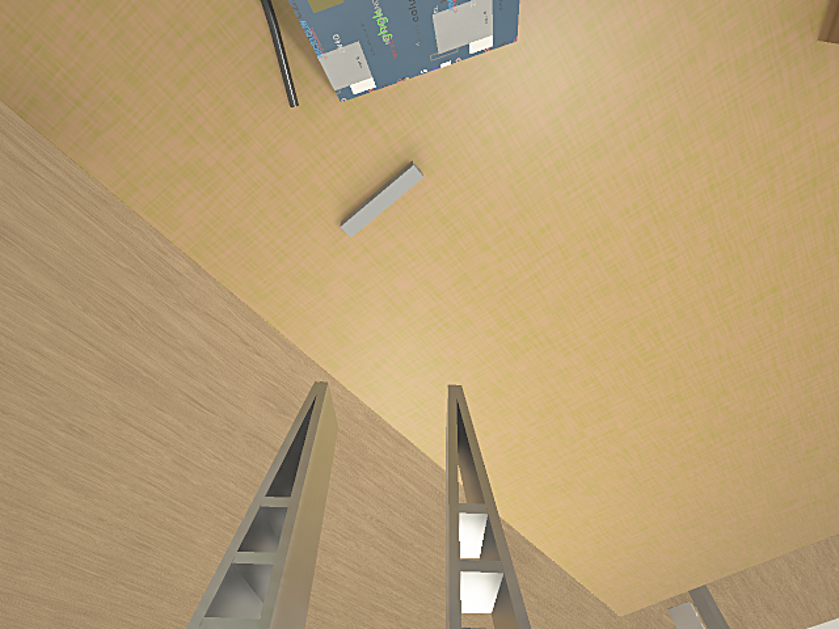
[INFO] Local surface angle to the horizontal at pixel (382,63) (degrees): 43
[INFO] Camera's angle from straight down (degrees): 36
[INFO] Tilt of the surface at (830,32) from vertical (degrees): 0
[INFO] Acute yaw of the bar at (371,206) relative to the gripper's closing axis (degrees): 39
